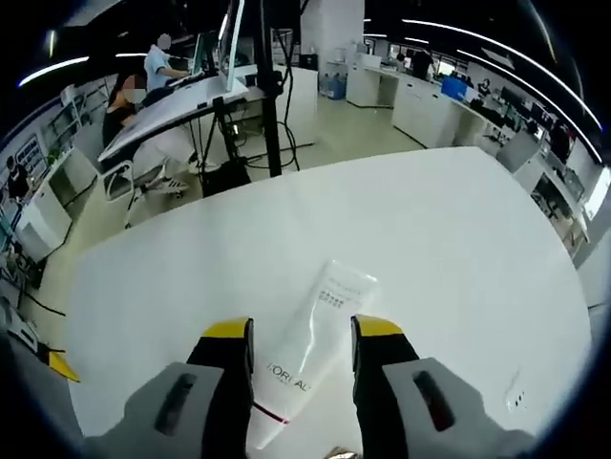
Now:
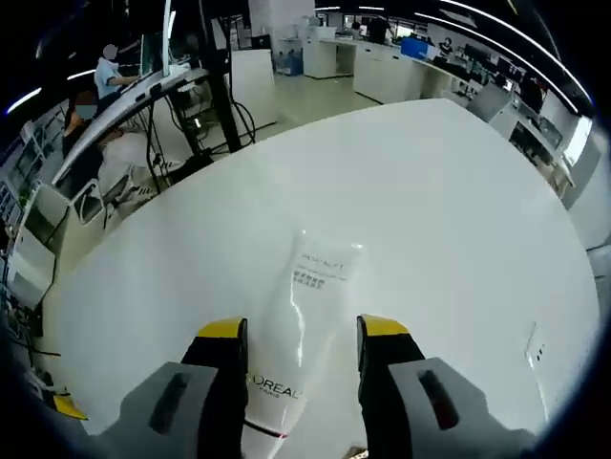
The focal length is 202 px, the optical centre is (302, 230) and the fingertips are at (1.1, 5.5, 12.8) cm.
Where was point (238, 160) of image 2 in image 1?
[283, 183]
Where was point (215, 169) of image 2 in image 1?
[258, 188]
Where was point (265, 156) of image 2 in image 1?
[309, 184]
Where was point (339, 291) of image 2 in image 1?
[354, 312]
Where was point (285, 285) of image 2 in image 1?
[311, 301]
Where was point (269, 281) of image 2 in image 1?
[295, 295]
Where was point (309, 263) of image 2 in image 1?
[334, 286]
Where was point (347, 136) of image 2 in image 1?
[383, 177]
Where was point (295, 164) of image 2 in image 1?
[334, 198]
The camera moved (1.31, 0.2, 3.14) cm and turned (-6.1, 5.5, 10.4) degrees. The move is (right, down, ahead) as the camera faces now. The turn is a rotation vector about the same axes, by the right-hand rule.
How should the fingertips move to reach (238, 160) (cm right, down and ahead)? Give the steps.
Match in image 1: (283, 183)
Lens distortion: too large to triangulate
Estimated depth ≈ 25.0 cm
Right of the camera ≈ -8.7 cm
Down from the camera ≈ -9.4 cm
Offset = (right, down, depth) - fingertips = (-8.7, -9.4, 25.0) - (1.1, 5.5, 12.8) = (-9.8, -14.9, 12.2) cm
Would closing now pinch that exact spot? no
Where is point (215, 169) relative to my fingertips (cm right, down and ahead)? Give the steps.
Match in image 1: (258, 188)
Lens distortion: too large to triangulate
Estimated depth ≈ 24.3 cm
Right of the camera ≈ -11.7 cm
Down from the camera ≈ -8.1 cm
Offset = (right, down, depth) - fingertips = (-11.7, -8.1, 24.3) - (1.1, 5.5, 12.8) = (-12.8, -13.6, 11.5) cm
Would closing now pinch that exact spot? no
